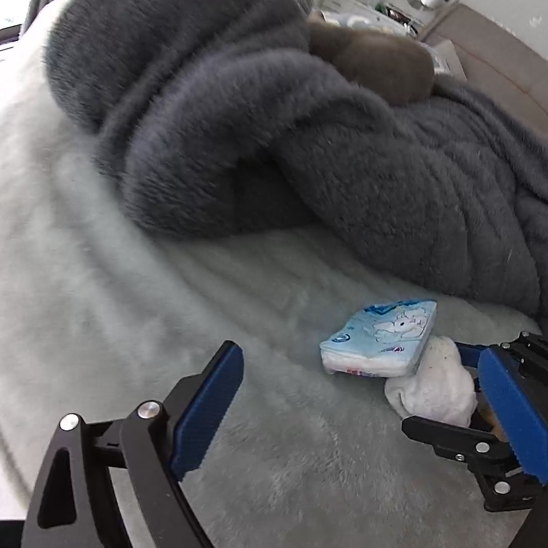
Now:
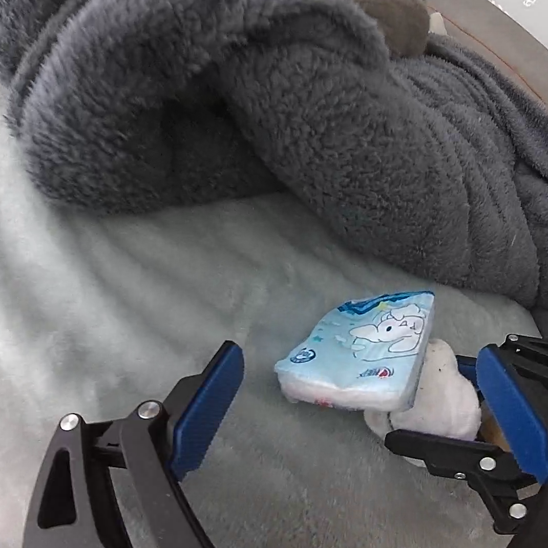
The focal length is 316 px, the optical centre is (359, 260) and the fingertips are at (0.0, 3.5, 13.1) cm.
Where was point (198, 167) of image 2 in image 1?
[254, 205]
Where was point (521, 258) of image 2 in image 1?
[519, 271]
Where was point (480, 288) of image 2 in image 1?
[483, 298]
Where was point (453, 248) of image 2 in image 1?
[454, 264]
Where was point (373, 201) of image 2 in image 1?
[384, 228]
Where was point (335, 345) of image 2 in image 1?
[363, 333]
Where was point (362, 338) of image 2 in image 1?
[382, 330]
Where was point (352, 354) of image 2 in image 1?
[375, 339]
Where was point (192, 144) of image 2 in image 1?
[251, 188]
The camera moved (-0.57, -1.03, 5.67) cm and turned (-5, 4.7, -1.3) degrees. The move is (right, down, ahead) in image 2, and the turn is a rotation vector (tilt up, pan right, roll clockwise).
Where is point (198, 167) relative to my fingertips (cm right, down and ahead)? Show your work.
Same point in image 1: (254, 205)
Lens distortion: too large to triangulate
Depth ≈ 13.1 cm
Right of the camera ≈ -7.6 cm
Down from the camera ≈ -4.4 cm
From the fingertips = (right, down, depth) − fingertips = (-7.6, -4.4, 13.1) − (0.0, 3.5, 13.1) = (-7.6, -7.9, 0.0) cm
Between the fingers? no
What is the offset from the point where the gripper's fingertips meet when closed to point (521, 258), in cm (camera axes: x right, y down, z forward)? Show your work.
Same point in image 1: (519, 271)
Lens distortion: large, but it has little effect on this depth
Without the rotation = (519, 271) rotated by (5, -4.7, 1.3) degrees = (488, 247)
Shift in x = 488 − 521 = -33 px
Pixels from centre = 488 − 359 = 129 px
Depth = (focal length × move right − pixels from centre × move ahead) ÷ shift = (316 × (-0.57) − 129 × 5.67) ÷ (-33) = (-180.12 − 731.43) ÷ (-33) = -911.55 ÷ (-33) = 27.6 cm
Right of the camera ≈ 15.6 cm
Down from the camera ≈ -0.1 cm
From the fingertips = (right, down, depth) − fingertips = (15.6, -0.1, 27.6) − (0.0, 3.5, 13.1) = (15.6, -3.6, 14.5) cm
Between the fingers? no
